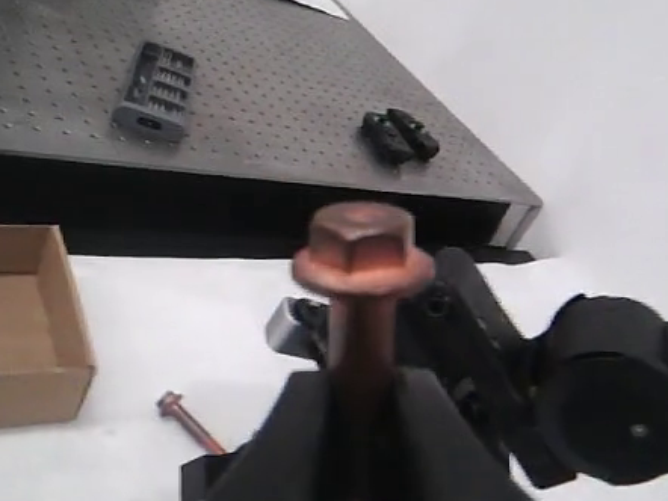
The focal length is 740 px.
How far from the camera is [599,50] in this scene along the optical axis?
95.5cm

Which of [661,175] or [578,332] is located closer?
[578,332]

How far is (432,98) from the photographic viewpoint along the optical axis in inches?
46.64

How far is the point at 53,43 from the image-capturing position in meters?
0.79

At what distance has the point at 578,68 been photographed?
0.98 meters

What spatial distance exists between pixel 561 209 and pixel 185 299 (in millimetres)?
576

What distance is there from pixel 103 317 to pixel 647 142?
26.31 inches

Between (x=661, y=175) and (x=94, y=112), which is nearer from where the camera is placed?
(x=94, y=112)

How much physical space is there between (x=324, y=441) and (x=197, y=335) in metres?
0.53

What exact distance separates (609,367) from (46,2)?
790mm

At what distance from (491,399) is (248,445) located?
26.3 centimetres

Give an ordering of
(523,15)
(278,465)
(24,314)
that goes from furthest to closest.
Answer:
(523,15), (24,314), (278,465)

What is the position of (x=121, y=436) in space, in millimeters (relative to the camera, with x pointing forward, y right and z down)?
(509, -141, 124)

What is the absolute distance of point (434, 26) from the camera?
120.2 centimetres

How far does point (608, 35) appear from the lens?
0.94 metres

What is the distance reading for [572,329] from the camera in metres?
0.34

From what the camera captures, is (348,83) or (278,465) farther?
(348,83)

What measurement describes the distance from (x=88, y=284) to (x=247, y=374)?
147 mm

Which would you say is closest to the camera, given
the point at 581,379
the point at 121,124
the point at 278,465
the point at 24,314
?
the point at 278,465

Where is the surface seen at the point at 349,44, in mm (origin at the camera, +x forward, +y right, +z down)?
(1235, 27, -345)

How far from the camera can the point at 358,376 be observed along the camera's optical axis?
0.10 meters

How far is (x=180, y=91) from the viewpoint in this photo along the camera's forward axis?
77.8 cm

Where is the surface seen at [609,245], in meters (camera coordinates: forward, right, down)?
(0.947, 0.352, -0.007)
